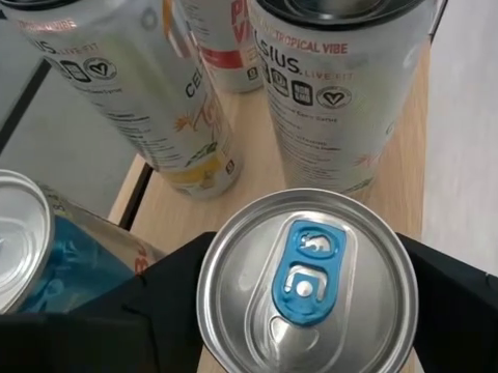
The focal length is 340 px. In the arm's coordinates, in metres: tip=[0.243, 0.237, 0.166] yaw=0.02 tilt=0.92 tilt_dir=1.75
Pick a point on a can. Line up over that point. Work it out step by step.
Can: pixel (306, 285)
Going straight down, the gripper lands at: (302, 249)
Offset right in the image ~ 0.004 m
Offset up in the image ~ -0.019 m
Image right, in the arm's axes = (cos(yaw), sin(yaw)) = (cos(0.02), sin(0.02)) = (1.000, 0.020)
Image up, in the arm's axes = (-sin(yaw), cos(yaw)) = (-0.020, 1.000)
Move = offset right * image right + offset up * image up = 0.004 * (1.000, 0.020) + (-0.019) * (-0.020, 1.000) = (0.004, -0.019) m
Goal = tip + move = (0.243, 0.237) + (0.004, -0.019) = (0.247, 0.218) m
Distance to move = sqrt(0.004**2 + (-0.019)**2) = 0.019 m
Lined up already (within 0.02 m)? 0.019 < 0.02, so yes
